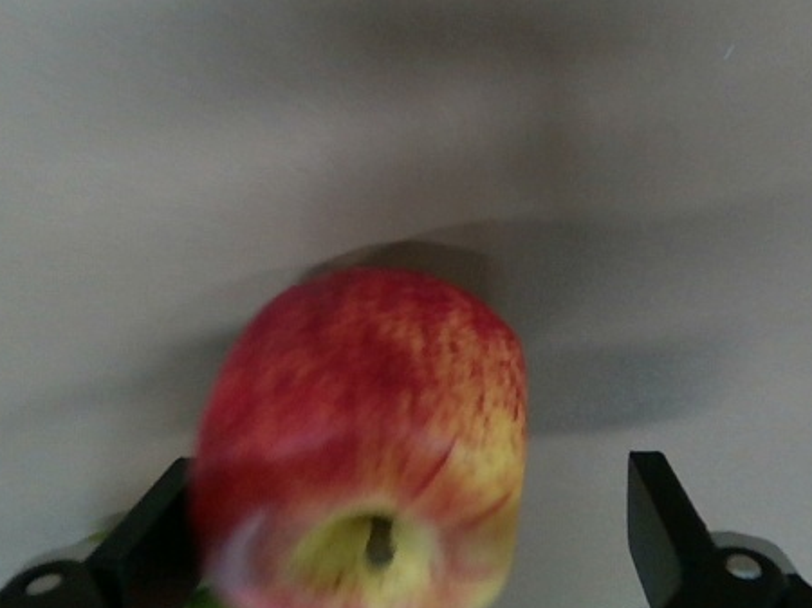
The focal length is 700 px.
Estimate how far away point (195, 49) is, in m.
0.15
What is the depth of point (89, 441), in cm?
19.2
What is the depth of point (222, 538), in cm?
12.3
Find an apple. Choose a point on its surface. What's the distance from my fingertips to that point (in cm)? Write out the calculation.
Where the fingertips would meet: pixel (425, 470), depth ≈ 16.4 cm
Apple: pixel (367, 441), depth ≈ 11.8 cm
Forward = object depth - fingertip depth = 11.8 - 16.4 = -4.6 cm
Right of the fingertips ≈ -0.7 cm
Down from the fingertips ≈ -2.3 cm
Distance = sqrt(forward^2 + right^2 + down^2) = sqrt((-4.6)^2 + (-0.7)^2 + (-2.3)^2) = 5.2 cm
